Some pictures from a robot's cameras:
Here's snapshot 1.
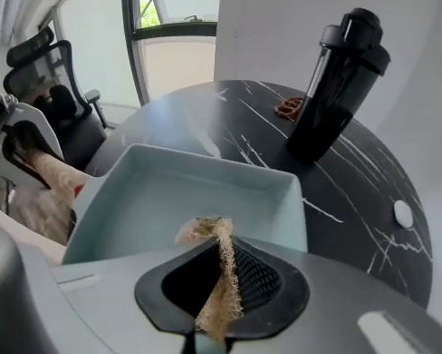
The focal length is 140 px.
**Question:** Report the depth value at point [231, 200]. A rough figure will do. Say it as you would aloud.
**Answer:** fifteen centimetres

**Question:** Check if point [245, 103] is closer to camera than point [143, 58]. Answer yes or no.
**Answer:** yes

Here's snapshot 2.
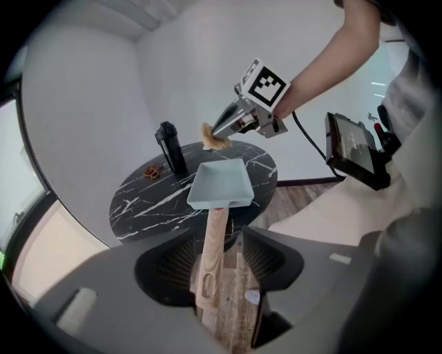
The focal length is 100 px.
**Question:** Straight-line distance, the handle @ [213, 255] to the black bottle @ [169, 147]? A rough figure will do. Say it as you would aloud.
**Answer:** thirty-nine centimetres

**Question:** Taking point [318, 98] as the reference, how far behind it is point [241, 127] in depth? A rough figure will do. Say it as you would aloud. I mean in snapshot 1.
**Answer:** ten centimetres

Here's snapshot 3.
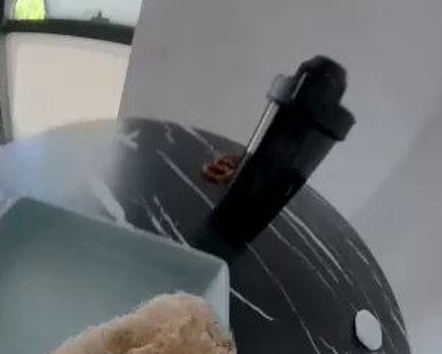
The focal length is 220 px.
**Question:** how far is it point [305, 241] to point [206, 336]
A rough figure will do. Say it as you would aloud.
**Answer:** thirty-two centimetres

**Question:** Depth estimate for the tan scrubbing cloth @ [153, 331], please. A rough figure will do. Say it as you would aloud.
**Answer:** nine centimetres

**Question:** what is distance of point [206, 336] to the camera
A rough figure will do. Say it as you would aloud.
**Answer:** ten centimetres

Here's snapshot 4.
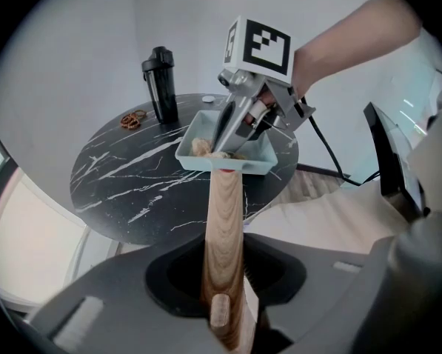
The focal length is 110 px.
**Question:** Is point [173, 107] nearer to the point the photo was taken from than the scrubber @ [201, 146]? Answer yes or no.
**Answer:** no

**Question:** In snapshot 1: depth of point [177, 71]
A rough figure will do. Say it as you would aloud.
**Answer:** ninety-seven centimetres

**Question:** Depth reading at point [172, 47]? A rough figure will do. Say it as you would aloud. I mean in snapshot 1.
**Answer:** eighty-two centimetres

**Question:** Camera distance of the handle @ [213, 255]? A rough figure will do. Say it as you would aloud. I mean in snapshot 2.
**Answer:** fifteen centimetres

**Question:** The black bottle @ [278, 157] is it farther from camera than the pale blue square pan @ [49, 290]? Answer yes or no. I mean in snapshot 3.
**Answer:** yes

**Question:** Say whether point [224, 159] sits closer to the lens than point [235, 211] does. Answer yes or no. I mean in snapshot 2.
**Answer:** no

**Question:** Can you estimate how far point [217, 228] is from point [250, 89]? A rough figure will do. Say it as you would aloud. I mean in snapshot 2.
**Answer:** twenty-five centimetres

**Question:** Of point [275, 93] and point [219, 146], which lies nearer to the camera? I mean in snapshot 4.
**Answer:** point [275, 93]

